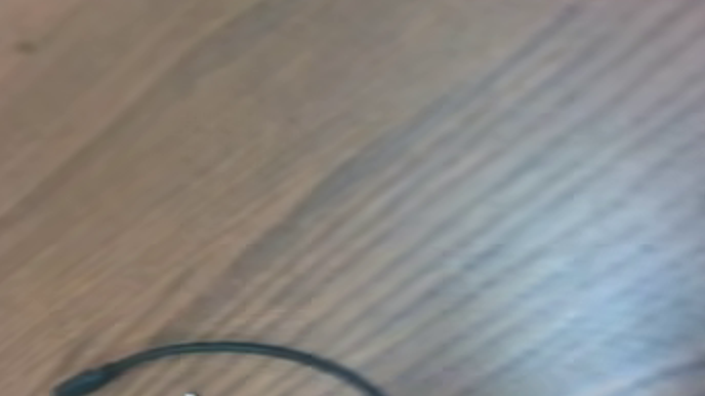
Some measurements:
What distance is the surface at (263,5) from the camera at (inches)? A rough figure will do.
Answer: The z-distance from the camera to the surface at (263,5) is 12 inches.
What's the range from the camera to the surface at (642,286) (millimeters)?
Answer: The surface at (642,286) appears at a camera distance of 226 millimeters.
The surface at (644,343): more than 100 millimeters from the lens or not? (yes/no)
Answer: yes
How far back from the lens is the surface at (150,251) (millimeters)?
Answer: The surface at (150,251) appears at a camera distance of 309 millimeters.
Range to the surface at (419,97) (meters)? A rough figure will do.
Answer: From the lens, the surface at (419,97) is about 0.27 meters away.
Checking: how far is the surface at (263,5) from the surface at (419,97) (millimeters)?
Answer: The distance of the surface at (263,5) from the surface at (419,97) is about 96 millimeters.
